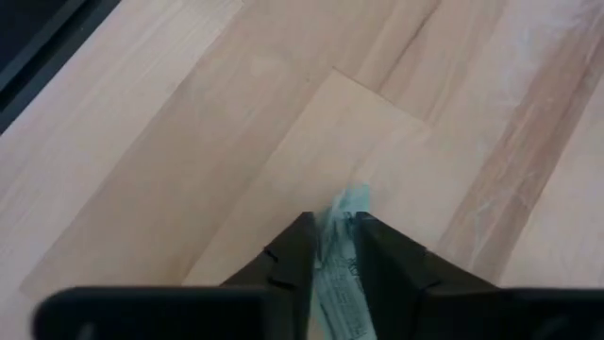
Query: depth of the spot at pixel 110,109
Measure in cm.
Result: around 10.3 cm
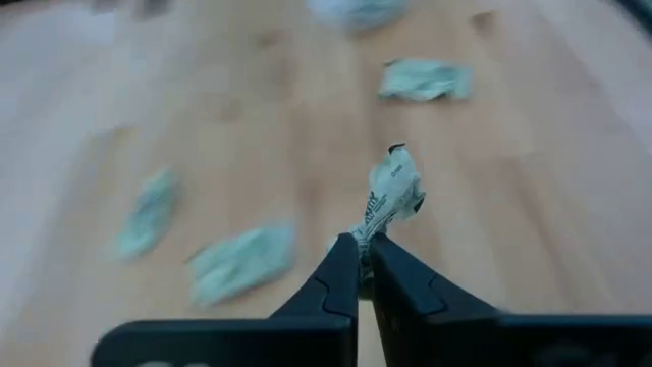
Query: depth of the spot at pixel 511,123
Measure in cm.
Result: around 19.6 cm
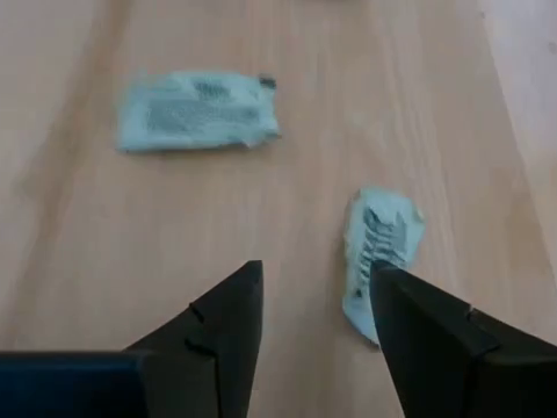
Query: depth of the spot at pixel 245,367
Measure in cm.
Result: around 8.0 cm
